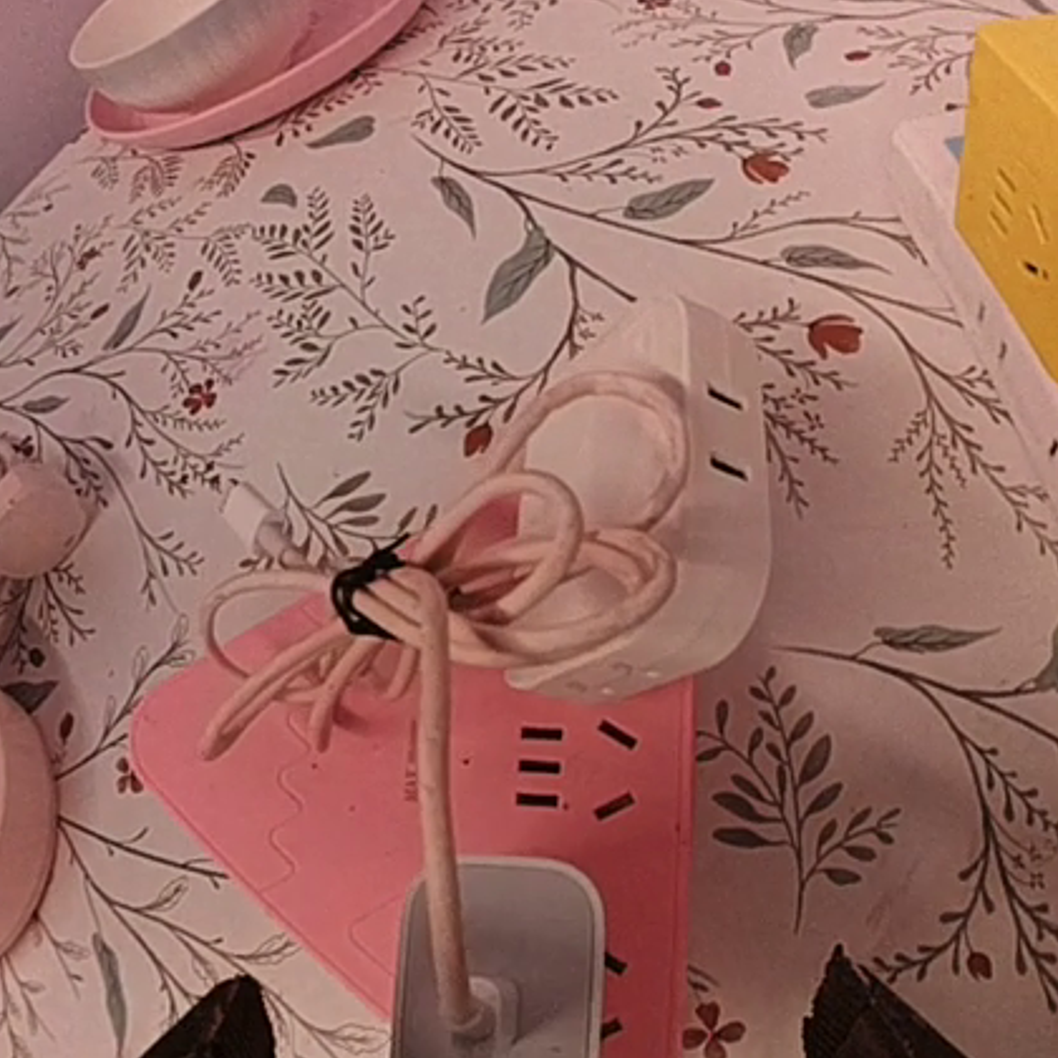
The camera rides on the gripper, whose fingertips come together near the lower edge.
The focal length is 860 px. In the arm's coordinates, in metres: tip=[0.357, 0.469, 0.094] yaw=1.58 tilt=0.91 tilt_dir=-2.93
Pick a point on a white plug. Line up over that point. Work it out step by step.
White plug: pixel (595, 444)
Going straight down, the gripper lands at: (559, 1020)
Error right in the picture ≈ 0.010 m
Error up in the picture ≈ 0.083 m
Picture right, in the arm's axes = (cos(yaw), sin(yaw)) = (cos(1.58), sin(1.58)) = (-0.009, 1.000)
Picture up, in the arm's axes = (-sin(yaw), cos(yaw)) = (-1.000, -0.009)
Move = error right × picture right + error up × picture up = 0.010 × (-0.009, 1.000) + 0.083 × (-1.000, -0.009) = (-0.083, 0.009) m
Goal = tip + move = (0.357, 0.469) + (-0.083, 0.009) = (0.274, 0.478) m
Length of the move = √((-0.083)² + 0.009²) = 0.083 m
Lined up already (within 0.02 m)? 0.083 ≥ 0.02, so no
